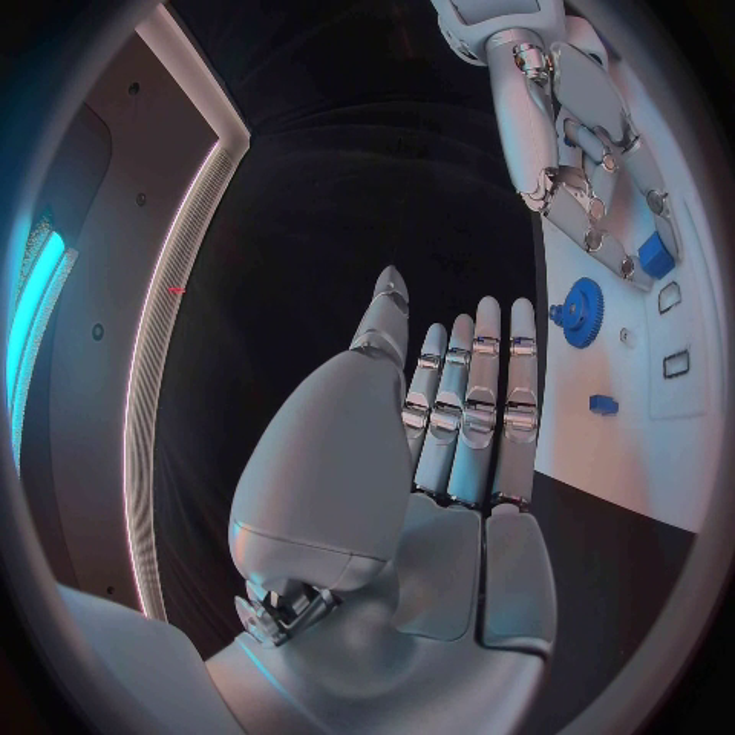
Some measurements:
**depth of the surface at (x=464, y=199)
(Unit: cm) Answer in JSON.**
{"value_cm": 54.6}

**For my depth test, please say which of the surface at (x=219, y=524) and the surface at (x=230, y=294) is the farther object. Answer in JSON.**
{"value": "surface at (x=230, y=294)"}

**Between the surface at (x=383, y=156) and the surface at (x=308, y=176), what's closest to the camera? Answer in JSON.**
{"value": "surface at (x=383, y=156)"}

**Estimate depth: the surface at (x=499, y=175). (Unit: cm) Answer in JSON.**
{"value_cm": 53.1}

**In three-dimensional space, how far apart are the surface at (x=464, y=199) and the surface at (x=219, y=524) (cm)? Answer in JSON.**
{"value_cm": 122.0}

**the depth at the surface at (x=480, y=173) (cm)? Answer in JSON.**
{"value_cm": 55.3}

